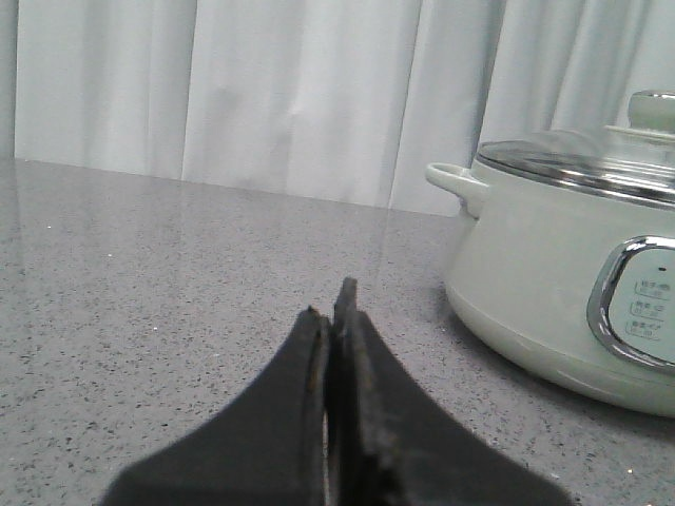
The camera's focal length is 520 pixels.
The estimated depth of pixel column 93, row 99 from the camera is 75.3 cm.
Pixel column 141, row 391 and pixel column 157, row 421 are 2.8 cm apart.
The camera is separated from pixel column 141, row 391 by 28.1 cm.
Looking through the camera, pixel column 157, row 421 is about 26.0 cm away.
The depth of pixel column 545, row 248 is 31.1 cm.
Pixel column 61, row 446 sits 23.5 cm from the camera.
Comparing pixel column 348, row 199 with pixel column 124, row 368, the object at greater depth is pixel column 348, row 199.
